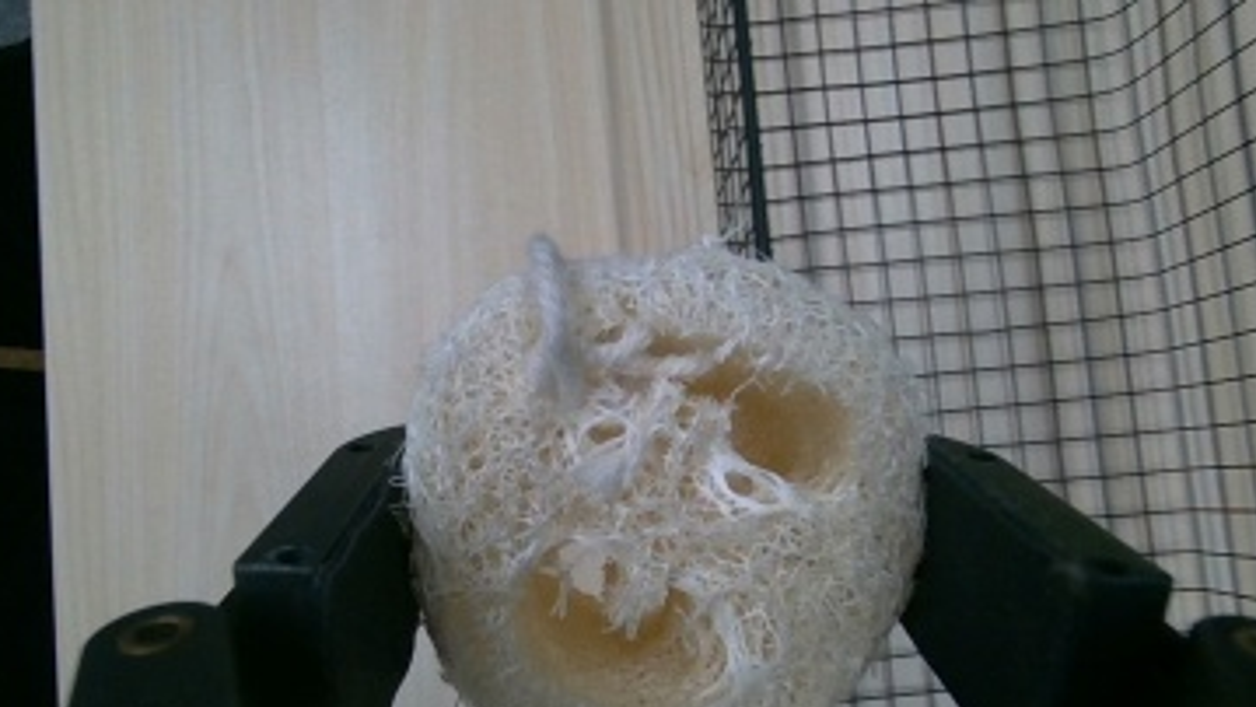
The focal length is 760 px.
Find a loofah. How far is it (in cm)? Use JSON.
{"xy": [662, 456], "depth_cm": 7.1}
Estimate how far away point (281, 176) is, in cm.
27.2
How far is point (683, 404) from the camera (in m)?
0.071
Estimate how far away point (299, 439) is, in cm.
26.5
